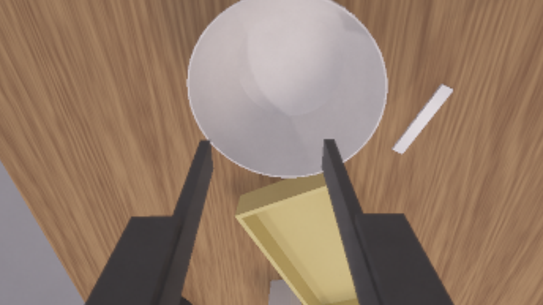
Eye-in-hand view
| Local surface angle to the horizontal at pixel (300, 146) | 71° |
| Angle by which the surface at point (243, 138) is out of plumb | 15° |
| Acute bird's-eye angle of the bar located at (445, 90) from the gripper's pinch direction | 68° |
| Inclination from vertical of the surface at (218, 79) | 26° |
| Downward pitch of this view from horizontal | 56° |
